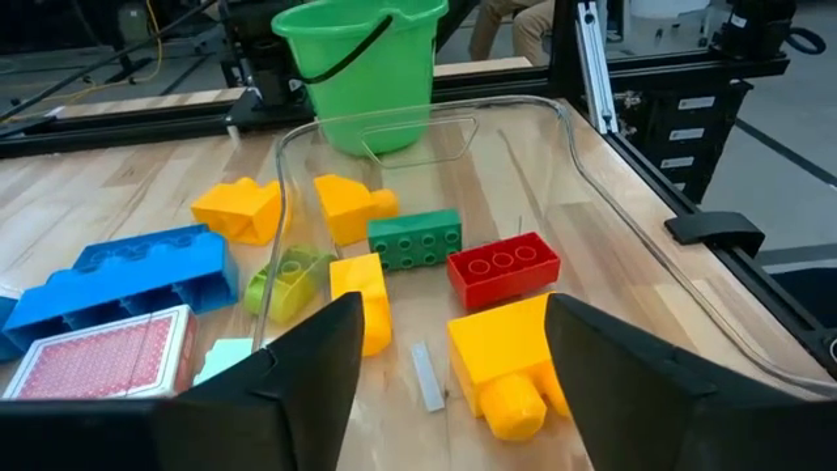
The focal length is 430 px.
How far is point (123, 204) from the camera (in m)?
0.42
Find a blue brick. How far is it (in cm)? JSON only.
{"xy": [137, 275], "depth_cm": 28.1}
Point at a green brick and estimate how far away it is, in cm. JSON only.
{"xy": [413, 240], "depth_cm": 28.5}
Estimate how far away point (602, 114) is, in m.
0.46
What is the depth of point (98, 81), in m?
3.66
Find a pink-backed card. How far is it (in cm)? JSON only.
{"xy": [123, 359], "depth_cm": 24.0}
